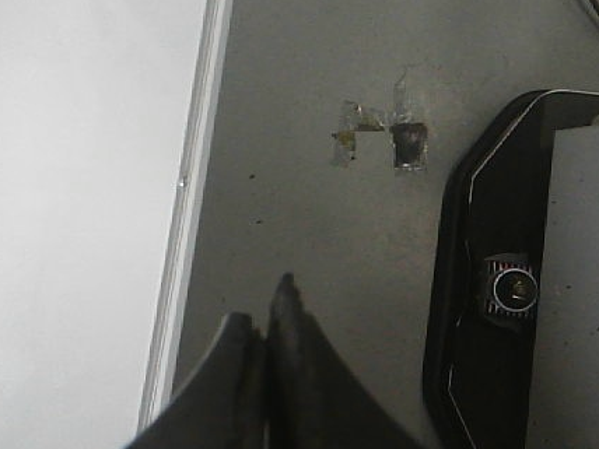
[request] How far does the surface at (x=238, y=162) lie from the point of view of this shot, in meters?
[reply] 1.011
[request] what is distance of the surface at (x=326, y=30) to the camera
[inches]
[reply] 40.4
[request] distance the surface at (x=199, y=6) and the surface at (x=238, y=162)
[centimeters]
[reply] 68.6
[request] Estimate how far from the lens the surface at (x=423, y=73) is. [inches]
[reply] 40.2
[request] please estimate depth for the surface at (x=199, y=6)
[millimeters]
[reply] 326
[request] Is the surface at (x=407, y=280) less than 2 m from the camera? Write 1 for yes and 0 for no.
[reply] 1
